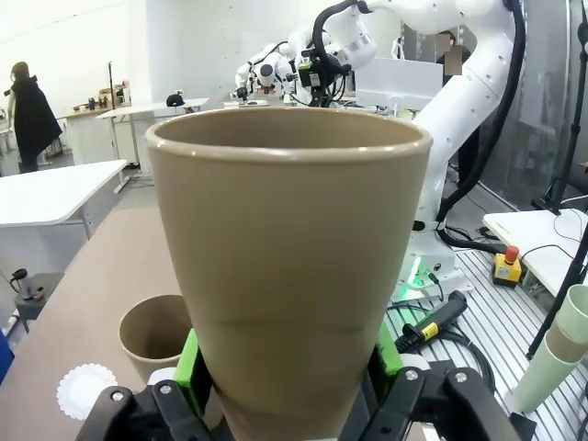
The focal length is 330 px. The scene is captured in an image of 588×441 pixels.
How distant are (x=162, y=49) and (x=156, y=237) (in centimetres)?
377.7

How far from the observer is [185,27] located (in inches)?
170.67

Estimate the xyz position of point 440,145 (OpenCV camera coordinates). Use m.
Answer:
(0.280, -0.148, 0.575)

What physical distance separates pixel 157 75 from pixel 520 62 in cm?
389.2

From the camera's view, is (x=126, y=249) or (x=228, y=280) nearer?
(x=228, y=280)

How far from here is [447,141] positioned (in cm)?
57.2

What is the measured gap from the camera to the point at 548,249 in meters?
0.785

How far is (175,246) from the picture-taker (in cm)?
7.6

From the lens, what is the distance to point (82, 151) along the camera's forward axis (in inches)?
142.56

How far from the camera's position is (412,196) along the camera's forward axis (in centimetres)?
7.2

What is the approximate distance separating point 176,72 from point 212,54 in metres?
0.846

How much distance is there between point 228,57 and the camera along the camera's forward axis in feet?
15.585

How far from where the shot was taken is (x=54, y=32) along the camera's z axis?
3517mm

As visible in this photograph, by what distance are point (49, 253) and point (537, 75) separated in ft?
15.266

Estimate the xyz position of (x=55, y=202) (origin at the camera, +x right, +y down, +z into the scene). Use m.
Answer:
(-0.810, -0.073, 0.937)

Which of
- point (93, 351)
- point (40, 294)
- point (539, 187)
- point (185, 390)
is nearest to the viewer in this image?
point (185, 390)

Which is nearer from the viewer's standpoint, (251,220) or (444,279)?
(251,220)

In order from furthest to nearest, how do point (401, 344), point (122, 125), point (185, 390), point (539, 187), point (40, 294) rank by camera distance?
point (122, 125), point (539, 187), point (40, 294), point (401, 344), point (185, 390)

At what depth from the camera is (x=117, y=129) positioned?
137.44 inches

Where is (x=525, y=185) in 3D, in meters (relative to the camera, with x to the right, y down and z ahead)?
(2.472, -0.410, 2.903)

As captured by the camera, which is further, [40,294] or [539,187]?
[539,187]

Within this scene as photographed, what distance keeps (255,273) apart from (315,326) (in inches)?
0.87

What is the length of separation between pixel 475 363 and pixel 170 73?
14.654 ft
